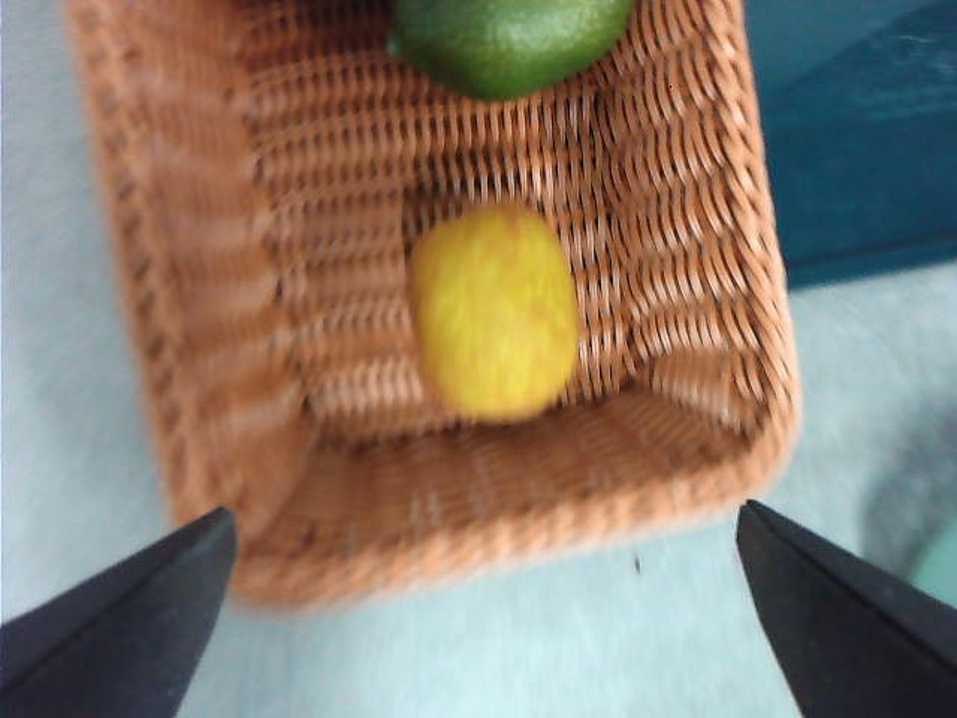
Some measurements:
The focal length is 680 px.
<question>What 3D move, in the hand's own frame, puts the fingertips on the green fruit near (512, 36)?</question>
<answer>right by 0.006 meters, then up by 0.091 meters, then forward by 0.133 meters</answer>
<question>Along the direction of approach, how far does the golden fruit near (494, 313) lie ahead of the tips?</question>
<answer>~0.100 meters</answer>
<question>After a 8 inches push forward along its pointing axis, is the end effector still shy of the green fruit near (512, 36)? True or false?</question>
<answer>false</answer>
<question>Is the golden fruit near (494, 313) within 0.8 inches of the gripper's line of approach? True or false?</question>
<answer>true</answer>
